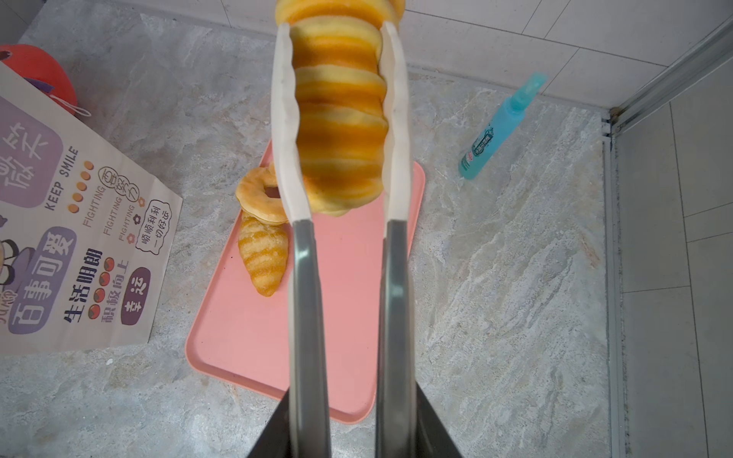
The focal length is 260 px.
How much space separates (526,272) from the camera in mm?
400

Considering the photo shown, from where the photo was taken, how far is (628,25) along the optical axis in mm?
385

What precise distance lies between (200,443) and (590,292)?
0.594 meters

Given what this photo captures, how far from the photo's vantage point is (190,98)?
0.469 m

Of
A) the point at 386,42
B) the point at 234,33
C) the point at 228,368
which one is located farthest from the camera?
the point at 234,33

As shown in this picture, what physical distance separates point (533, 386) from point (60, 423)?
2.113 ft

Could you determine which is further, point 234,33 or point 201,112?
point 234,33

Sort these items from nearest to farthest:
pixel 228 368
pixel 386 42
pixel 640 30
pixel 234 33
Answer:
pixel 386 42
pixel 228 368
pixel 640 30
pixel 234 33

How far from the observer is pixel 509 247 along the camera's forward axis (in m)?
0.410

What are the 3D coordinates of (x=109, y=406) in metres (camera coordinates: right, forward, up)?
(-0.327, 0.345, -0.199)

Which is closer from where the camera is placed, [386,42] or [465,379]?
[386,42]

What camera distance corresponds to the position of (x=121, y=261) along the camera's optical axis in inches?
12.48

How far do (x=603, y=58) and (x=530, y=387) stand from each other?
0.510 metres

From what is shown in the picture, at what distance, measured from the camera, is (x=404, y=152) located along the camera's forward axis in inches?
3.55

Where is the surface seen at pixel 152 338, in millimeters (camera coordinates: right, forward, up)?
(-285, 367, -121)

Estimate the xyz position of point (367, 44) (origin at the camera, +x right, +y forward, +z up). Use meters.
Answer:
(0.006, 0.109, 0.080)

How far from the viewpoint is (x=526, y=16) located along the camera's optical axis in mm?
404

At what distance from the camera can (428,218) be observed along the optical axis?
1.372 ft

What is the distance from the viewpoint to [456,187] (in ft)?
1.422

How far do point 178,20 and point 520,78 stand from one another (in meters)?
0.676

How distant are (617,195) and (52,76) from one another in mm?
946

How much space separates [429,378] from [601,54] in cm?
56.2

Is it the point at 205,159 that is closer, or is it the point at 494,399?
the point at 494,399
